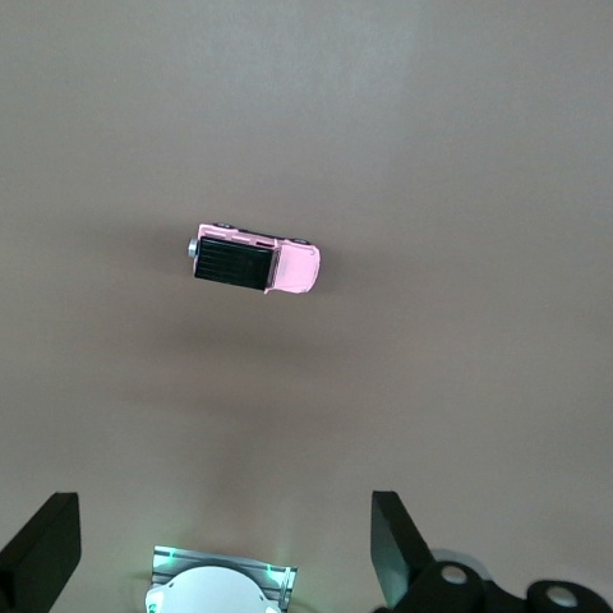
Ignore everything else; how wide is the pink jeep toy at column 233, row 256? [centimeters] 5.5cm, roughly.
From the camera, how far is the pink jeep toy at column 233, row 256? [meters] I'd say 0.472m.
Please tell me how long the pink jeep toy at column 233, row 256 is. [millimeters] close to 129mm
